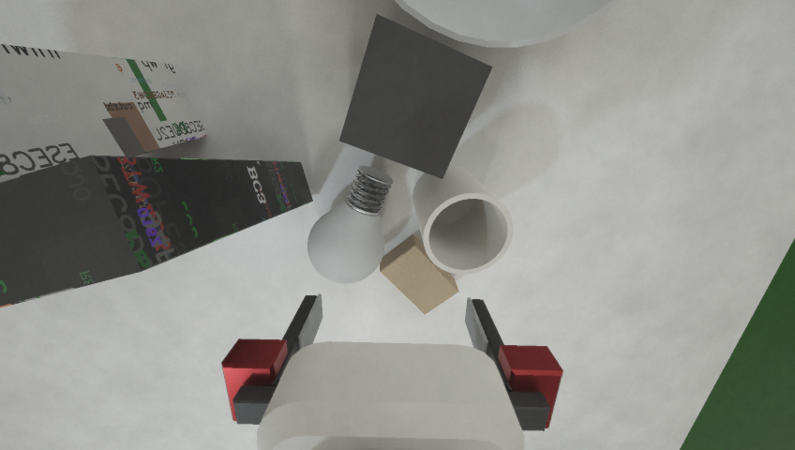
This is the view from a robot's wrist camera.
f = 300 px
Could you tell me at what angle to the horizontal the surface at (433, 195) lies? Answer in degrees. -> approximately 90 deg
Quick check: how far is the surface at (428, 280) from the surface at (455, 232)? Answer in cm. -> approximately 4.7 centimetres
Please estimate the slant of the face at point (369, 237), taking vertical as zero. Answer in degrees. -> approximately 46 deg
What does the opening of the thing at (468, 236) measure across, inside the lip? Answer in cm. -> approximately 4.6 centimetres
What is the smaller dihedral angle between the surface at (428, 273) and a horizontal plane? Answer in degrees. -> approximately 0 deg
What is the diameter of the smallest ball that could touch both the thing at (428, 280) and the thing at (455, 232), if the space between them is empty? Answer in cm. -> approximately 1.4 centimetres
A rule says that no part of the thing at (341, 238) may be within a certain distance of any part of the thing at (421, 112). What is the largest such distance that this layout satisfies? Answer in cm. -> approximately 1.8 centimetres
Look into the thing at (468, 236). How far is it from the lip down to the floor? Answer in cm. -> approximately 7.0 centimetres
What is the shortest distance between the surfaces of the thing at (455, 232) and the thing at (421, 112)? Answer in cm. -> approximately 0.8 centimetres
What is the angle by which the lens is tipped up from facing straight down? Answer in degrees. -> approximately 24 deg
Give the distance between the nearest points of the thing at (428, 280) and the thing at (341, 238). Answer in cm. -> approximately 1.0 centimetres
